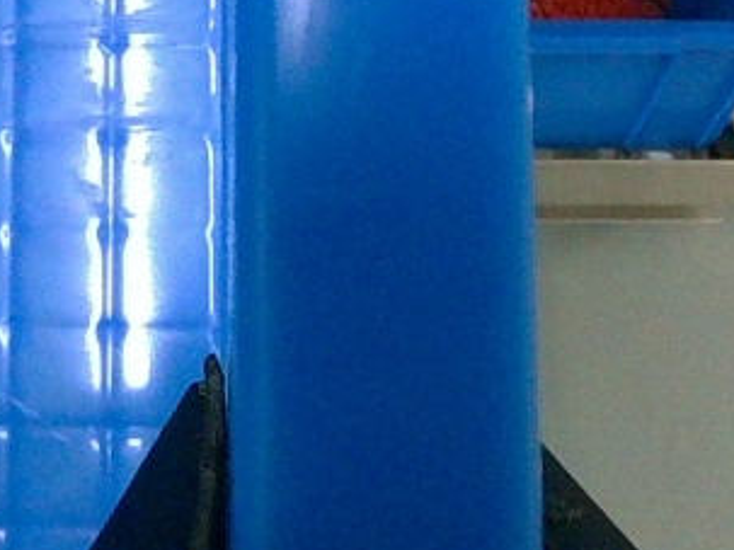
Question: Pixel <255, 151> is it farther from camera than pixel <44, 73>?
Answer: Nope

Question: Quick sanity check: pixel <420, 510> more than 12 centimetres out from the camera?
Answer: Nope

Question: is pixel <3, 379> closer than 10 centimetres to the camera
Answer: Nope

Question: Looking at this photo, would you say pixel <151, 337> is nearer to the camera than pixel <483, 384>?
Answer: Nope

